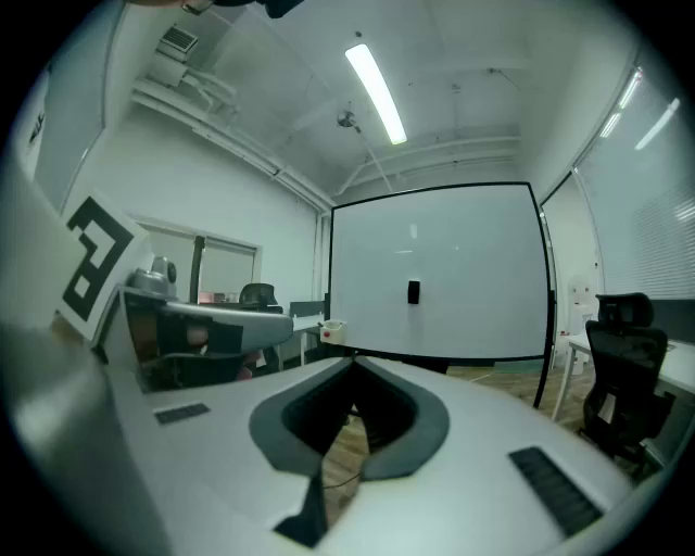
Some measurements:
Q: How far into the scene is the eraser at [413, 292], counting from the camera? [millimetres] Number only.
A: 741
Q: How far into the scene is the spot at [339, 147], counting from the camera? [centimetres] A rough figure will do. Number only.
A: 225
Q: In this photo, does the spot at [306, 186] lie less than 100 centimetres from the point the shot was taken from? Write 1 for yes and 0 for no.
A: 0
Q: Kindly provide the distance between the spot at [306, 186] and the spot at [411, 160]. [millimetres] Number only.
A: 1759
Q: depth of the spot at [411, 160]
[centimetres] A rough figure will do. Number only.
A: 229
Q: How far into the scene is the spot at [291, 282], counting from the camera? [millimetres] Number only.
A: 2617
